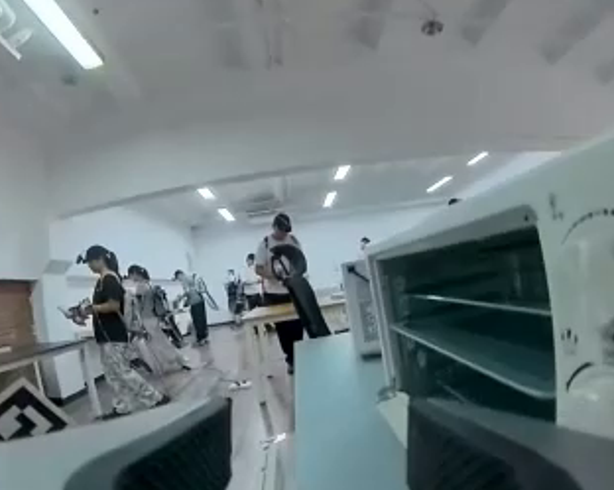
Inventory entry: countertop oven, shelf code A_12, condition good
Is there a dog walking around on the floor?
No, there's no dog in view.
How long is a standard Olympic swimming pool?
50 metres
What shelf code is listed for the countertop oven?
A_12
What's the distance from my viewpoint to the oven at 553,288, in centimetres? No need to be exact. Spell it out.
Eleven centimetres
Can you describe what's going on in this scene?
Several people are standing around a bright, white-walled room with long ceiling lights, some wearing caps or what look like backpacks. In the foreground on the right, a white oven-like appliance with an open front and racks inside sits by a pale blue-green surface. Two dark gripper fingers show at the bottom edge.
